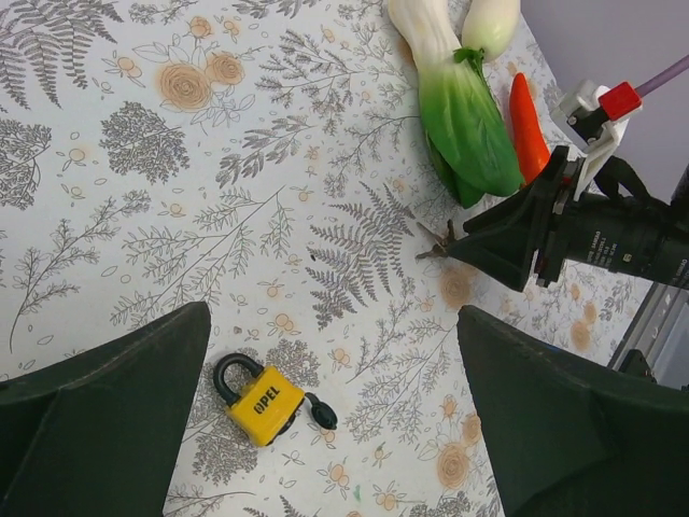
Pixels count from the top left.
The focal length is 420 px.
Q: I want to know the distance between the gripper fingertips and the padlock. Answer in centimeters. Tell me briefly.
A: Close to 17.3 centimetres.
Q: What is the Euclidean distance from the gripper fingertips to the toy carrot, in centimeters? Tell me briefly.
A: Estimated at 43.9 centimetres.
